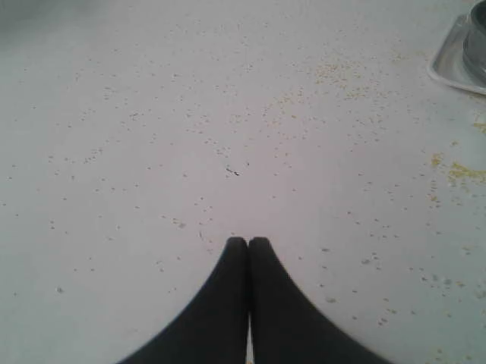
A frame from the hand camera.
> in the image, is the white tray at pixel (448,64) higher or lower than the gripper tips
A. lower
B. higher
B
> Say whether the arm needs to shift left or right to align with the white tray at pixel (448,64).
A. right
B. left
A
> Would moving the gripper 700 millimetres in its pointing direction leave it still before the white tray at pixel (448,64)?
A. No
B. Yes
A
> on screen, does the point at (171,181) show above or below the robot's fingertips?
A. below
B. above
B
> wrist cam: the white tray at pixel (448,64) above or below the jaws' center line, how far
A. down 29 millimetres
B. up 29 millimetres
B
